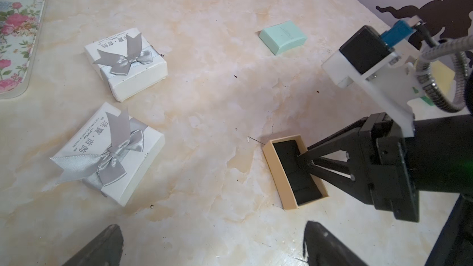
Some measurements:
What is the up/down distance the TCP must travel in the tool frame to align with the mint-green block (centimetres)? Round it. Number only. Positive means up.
+7
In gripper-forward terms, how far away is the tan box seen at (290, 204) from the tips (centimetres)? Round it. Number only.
10
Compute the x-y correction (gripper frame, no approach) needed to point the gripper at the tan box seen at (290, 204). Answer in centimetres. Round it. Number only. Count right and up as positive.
+9, -9
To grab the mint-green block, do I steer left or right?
right
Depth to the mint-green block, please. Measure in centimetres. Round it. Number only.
35
